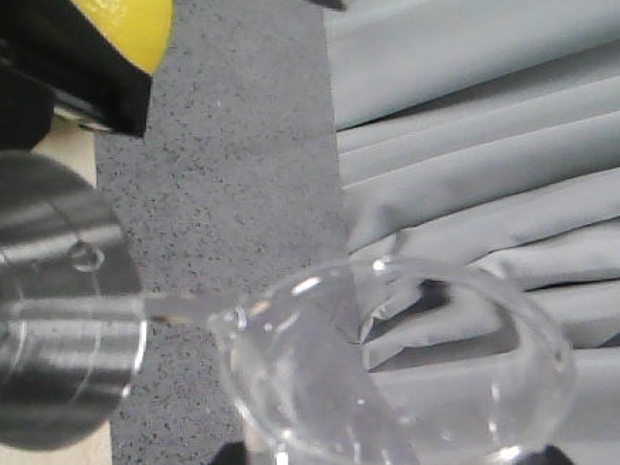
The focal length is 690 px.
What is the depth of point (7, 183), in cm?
10.2
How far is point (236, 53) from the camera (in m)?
0.500
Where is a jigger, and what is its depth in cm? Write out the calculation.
Location: (31, 323)
Opposite edges: (43, 156), (43, 450)
Span in pixels = 450 - 156 = 294 px
Physical span ≈ 4.4 cm
Distance from the camera = focal length · physical span / span in pixels = 690 · 4.4 / 294 = 10.3 cm
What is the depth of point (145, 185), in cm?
38.4
